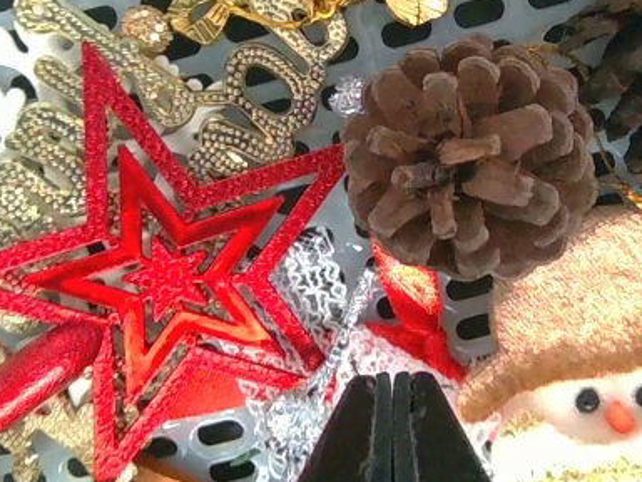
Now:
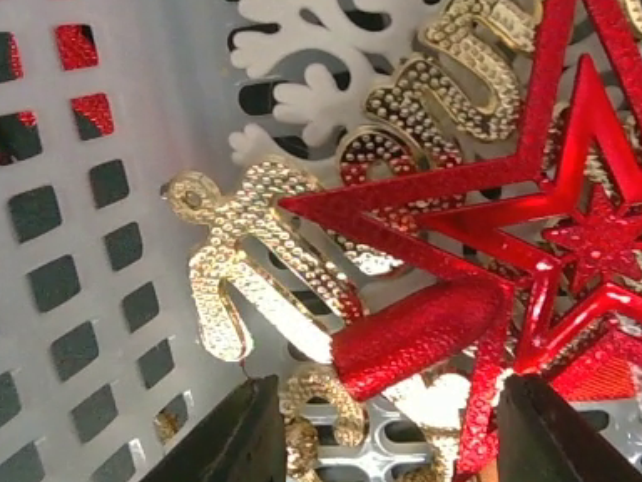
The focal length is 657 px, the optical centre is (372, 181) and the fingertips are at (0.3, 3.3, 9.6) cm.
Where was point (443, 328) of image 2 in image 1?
[55, 362]
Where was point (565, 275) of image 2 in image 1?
[147, 308]
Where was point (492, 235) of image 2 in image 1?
[83, 285]
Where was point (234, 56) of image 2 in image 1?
out of view
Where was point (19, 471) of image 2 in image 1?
out of view
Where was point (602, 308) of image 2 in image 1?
[182, 330]
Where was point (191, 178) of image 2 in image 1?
out of view
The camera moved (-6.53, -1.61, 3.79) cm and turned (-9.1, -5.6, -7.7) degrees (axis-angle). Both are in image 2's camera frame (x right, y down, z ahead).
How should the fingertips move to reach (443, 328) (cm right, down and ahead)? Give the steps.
Same point in image 1: (55, 362)
Lens distortion: small
Without the rotation = (55, 362) rotated by (9.1, 5.6, 7.7) degrees = (124, 212)
Parallax in x = 124 - 443 = -319 px
Pixels from centre = 124 - 372 = -248 px
Depth = (focal length × move right - pixels from centre × move ahead) / parallax = (657 × (-6.53) - (-248) × 3.79) / (-319) = (-4290.21 - (-939.92)) / (-319) = -3350.29 / (-319) = 10.5 cm
Right of the camera = (x - centre x) × depth / focal length = (443 - 372) × 10.5 / 657 = 1.1 cm
Down from the camera = (y - centre y) × depth / focal length = (328 - 181) × 10.5 / 657 = 2.3 cm
Offset = (right, down, depth) - fingertips = (1.1, 2.3, 10.5) - (0.3, 3.3, 9.6) = (0.8, -1.0, 0.9) cm
Between the fingers? maybe
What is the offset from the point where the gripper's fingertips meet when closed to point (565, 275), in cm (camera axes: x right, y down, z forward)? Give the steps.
Same point in image 1: (147, 308)
Lens distortion: small
Without the rotation = (147, 308) rotated by (9.1, 5.6, 7.7) degrees = (212, 175)
Parallax in x = 212 - 565 = -353 px
Pixels from centre = 212 - 372 = -160 px
Depth = (focal length × move right - pixels from centre × move ahead) / parallax = (657 × (-6.53) - (-160) × 3.79) / (-353) = (-4290.21 - (-606.4)) / (-353) = -3683.81 / (-353) = 10.4 cm
Right of the camera = (x - centre x) × depth / focal length = (565 - 372) × 10.4 / 657 = 3.1 cm
Down from the camera = (y - centre y) × depth / focal length = (275 - 181) × 10.4 / 657 = 1.5 cm
Offset = (right, down, depth) - fingertips = (3.1, 1.5, 10.4) - (0.3, 3.3, 9.6) = (2.8, -1.8, 0.8) cm
Between the fingers? no
